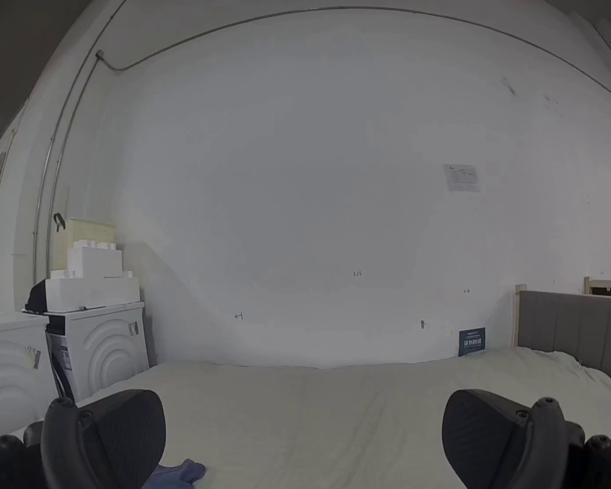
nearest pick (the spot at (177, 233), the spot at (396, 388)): the spot at (396, 388)
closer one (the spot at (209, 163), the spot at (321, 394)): the spot at (321, 394)
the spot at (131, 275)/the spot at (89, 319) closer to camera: the spot at (89, 319)
